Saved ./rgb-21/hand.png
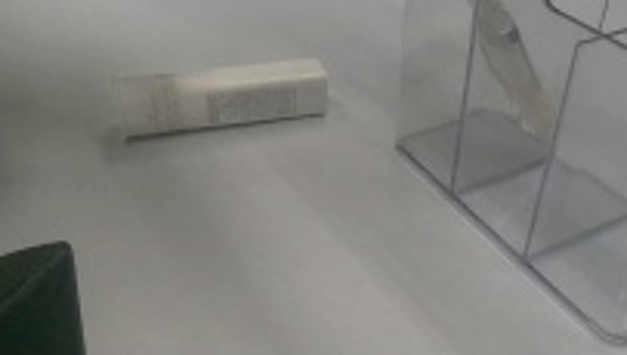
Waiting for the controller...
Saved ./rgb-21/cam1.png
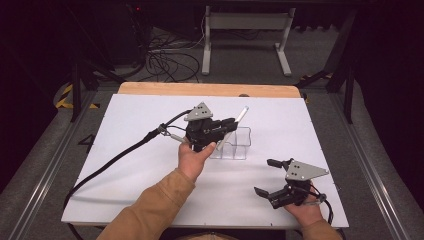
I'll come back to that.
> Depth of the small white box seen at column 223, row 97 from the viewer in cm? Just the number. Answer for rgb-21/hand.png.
28.3
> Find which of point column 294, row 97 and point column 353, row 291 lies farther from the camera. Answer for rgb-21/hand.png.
point column 294, row 97
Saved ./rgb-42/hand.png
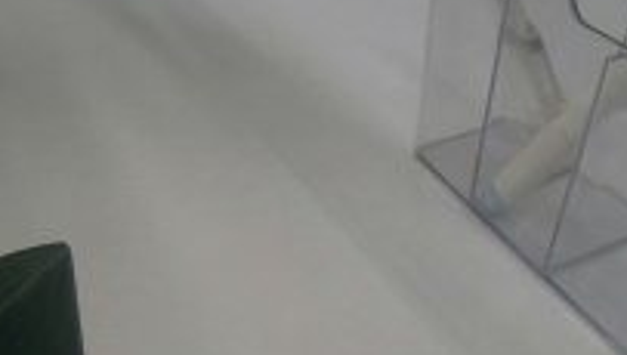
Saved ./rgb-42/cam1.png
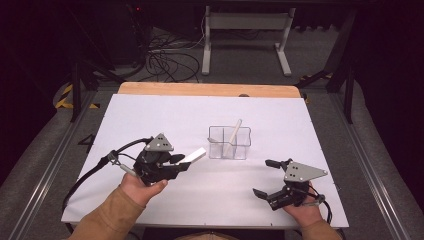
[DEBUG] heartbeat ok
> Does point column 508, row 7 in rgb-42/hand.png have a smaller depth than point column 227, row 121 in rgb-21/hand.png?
Yes.
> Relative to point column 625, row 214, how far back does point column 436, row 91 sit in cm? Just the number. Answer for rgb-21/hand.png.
6.4
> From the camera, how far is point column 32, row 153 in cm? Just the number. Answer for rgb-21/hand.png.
28.0
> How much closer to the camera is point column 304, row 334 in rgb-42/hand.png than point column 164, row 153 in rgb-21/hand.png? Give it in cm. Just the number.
7.7
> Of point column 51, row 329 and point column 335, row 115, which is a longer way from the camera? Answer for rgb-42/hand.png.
point column 335, row 115
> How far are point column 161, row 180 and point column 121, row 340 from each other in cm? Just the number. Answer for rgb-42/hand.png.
8.0
